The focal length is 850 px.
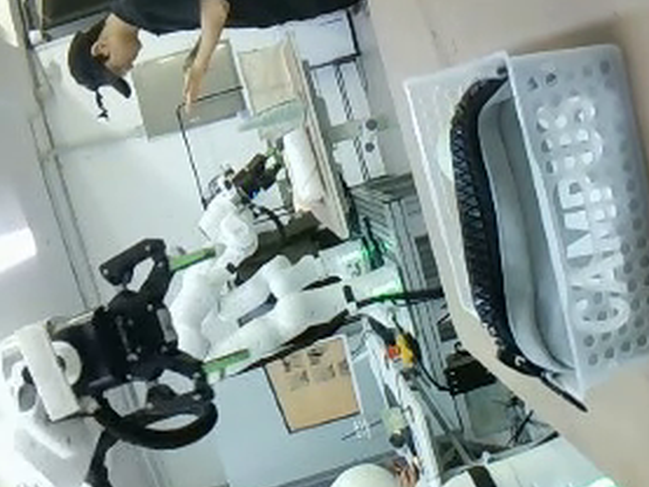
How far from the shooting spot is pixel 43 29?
5607 mm

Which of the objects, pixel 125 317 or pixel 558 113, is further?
pixel 125 317

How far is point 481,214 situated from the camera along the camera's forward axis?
0.513 m

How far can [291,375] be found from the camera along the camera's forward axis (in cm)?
310.2

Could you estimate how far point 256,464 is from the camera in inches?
199.18

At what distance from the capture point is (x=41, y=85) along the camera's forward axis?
548.4 centimetres

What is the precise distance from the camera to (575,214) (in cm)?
47.1

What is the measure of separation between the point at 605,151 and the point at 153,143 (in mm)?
5200

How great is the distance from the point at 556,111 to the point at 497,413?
2352mm

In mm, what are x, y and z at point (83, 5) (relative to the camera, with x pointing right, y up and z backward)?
(-1719, 1677, -5690)

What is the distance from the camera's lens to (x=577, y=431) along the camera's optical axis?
75.7 cm

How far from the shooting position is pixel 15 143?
4899 millimetres

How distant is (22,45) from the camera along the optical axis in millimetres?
5441

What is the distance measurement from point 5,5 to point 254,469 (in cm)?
342.0

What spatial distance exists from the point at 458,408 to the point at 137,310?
1.987 meters

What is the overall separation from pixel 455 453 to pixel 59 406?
2078 mm

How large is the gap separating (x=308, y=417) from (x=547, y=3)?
2723 millimetres

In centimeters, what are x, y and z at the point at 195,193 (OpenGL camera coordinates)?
(-83.9, 33.1, -547.2)

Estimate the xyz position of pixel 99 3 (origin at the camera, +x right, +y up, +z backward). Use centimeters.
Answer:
(-159.9, 168.7, -568.9)
